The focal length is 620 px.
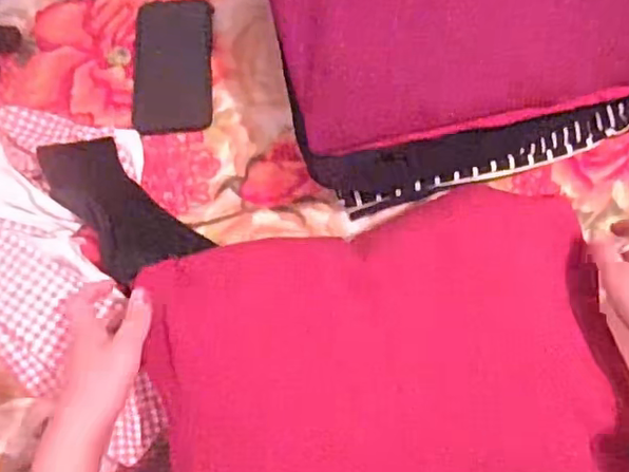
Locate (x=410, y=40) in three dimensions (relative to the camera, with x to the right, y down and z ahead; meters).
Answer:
(0.082, -0.165, 0.517)

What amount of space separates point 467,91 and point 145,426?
428 millimetres

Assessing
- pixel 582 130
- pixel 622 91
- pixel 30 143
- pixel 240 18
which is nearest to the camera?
pixel 622 91

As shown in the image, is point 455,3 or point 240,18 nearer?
point 455,3

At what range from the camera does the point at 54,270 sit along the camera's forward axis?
57.1 centimetres

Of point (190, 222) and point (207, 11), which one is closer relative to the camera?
point (190, 222)

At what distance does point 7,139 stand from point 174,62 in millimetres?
180

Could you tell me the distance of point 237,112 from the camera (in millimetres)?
647

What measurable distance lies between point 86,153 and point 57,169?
0.097 ft

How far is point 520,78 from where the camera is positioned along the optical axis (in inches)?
19.77

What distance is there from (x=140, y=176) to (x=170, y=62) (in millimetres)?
138

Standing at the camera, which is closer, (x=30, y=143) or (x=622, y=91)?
(x=622, y=91)

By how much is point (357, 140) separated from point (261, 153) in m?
0.151

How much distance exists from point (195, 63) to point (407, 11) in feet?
0.841

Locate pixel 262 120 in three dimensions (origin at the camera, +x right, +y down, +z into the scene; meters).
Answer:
(-0.051, -0.118, 0.641)

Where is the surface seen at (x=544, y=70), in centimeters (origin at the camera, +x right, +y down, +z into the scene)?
(19.1, -13.8, 49.7)

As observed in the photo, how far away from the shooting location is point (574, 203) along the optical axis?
60.4 centimetres

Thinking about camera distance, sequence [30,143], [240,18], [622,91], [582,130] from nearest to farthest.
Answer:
1. [622,91]
2. [582,130]
3. [30,143]
4. [240,18]

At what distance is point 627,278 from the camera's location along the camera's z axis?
0.460 meters

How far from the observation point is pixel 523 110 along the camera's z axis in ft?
1.670

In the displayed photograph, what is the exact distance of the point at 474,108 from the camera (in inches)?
20.13

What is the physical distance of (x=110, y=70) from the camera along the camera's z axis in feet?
2.220

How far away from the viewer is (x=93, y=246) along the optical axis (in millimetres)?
598
